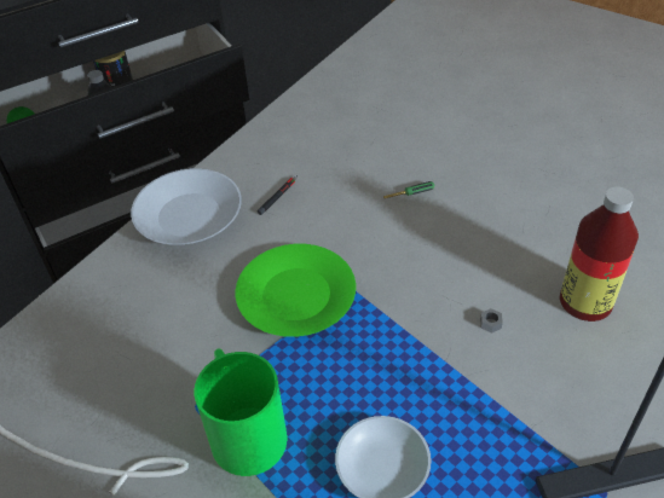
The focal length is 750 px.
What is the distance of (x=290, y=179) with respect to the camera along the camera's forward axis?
1.158 m

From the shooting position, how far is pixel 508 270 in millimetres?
1028

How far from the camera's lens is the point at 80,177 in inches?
65.27

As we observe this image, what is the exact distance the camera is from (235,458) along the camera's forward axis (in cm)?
81.1

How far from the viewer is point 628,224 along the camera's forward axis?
0.862 meters

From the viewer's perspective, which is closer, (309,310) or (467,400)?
(467,400)

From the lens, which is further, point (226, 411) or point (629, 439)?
point (226, 411)

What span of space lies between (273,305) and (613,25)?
0.910 meters

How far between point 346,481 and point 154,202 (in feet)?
1.758

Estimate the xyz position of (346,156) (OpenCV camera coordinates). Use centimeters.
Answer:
(2.3, -14.9, 120.5)

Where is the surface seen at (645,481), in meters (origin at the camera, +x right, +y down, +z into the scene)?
(0.335, 0.249, 0.809)

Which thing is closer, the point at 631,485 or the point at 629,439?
the point at 629,439

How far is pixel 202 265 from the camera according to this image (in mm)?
1057

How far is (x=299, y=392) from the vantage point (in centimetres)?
91.0

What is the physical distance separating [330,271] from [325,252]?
0.104 ft

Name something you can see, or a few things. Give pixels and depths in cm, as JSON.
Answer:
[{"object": "bottle", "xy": [600, 258], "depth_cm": 88.0}, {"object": "bowl", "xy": [382, 459], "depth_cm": 84.1}, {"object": "mug", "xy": [237, 399], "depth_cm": 87.6}]

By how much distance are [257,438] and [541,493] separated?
30.8 centimetres

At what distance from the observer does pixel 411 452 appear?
84.2 cm
